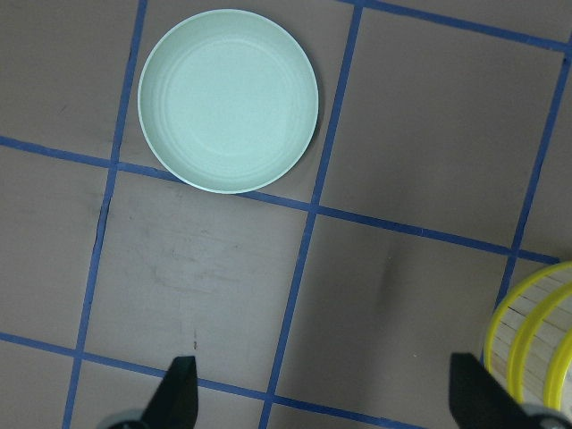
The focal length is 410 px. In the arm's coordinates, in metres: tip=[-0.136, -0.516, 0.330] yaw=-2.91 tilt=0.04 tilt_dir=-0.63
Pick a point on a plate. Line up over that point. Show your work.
Plate: at (228, 98)
Where the gripper would land: (306, 243)
Gap right in the image ≈ -0.090 m
Gap up in the image ≈ 0.169 m
Image right, in the arm's axes = (cos(yaw), sin(yaw)) = (cos(-2.91), sin(-2.91)) = (-0.973, -0.230)
Image up, in the arm's axes = (-sin(yaw), cos(yaw)) = (0.230, -0.973)
Move = gap right × image right + gap up × image up = -0.090 × (-0.973, -0.230) + 0.169 × (0.230, -0.973) = (0.126, -0.144) m
Goal = tip + move = (-0.136, -0.516) + (0.126, -0.144) = (-0.010, -0.660) m
Length of the move = √(0.126² + (-0.144)²) = 0.191 m
Already lined up (within 0.02 m)? 0.191 ≥ 0.02, so no
